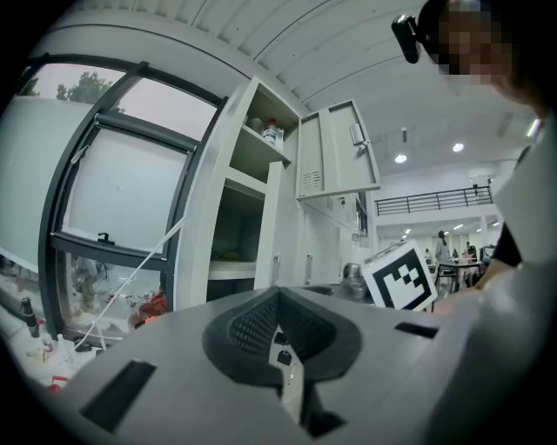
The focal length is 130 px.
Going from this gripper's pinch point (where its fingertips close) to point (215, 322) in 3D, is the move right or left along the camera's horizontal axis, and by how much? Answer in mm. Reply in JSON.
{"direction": "left", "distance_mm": 39}

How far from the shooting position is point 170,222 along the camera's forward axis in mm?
694

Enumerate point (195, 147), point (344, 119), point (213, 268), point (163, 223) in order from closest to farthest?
point (213, 268)
point (344, 119)
point (163, 223)
point (195, 147)

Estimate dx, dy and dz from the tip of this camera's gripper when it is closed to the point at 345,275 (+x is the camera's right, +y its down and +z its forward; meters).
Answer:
(0.084, 0.018, 0.051)

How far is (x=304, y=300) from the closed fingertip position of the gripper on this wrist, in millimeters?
29

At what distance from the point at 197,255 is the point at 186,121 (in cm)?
123.5

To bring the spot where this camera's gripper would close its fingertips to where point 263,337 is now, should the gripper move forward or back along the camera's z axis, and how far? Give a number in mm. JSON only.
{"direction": "back", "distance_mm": 32}

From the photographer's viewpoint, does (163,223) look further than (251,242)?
Yes

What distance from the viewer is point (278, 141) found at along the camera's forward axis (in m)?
0.564

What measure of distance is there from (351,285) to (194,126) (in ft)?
4.487

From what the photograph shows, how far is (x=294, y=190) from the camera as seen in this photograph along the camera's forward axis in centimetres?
46.0

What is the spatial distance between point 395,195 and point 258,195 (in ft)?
22.976

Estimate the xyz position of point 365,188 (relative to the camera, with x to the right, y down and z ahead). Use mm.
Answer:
(235, -92, 307)

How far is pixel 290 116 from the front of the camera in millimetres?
515

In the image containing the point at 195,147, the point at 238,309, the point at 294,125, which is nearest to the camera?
the point at 238,309

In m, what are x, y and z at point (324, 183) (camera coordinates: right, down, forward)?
(0.146, -0.122, 0.390)

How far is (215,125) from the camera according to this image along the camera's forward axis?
2.934ft

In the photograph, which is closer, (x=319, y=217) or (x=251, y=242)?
(x=319, y=217)

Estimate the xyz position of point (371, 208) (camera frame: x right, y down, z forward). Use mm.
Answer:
(4049, -629, 4996)

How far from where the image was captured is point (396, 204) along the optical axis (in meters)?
4.675

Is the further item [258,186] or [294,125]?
[294,125]

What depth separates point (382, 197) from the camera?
201.62 inches

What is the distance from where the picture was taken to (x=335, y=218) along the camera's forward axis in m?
0.653

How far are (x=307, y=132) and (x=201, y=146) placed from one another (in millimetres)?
808

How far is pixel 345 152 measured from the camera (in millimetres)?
375

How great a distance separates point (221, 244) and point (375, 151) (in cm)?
600.6

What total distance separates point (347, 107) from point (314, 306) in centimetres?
66.4
